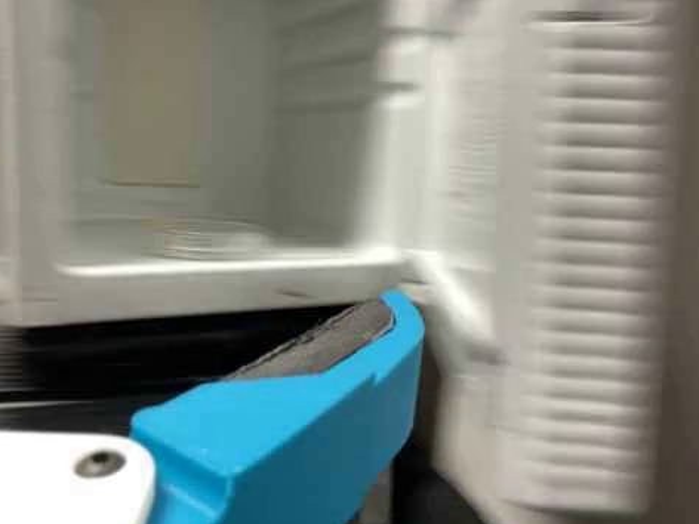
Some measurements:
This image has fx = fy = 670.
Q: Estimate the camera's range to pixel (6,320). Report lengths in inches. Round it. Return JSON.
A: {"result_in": 17}
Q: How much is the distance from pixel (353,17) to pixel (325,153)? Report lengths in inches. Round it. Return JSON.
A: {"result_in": 5}
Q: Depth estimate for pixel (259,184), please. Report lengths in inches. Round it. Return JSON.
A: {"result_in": 31}
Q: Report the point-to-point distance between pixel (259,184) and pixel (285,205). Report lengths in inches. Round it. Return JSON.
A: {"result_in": 2}
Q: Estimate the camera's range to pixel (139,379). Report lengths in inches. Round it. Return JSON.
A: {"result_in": 18}
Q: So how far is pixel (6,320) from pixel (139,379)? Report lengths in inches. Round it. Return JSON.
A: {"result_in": 4}
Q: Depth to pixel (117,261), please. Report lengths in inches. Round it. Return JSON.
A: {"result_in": 19}
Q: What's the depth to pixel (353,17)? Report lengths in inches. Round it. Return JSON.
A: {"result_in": 24}
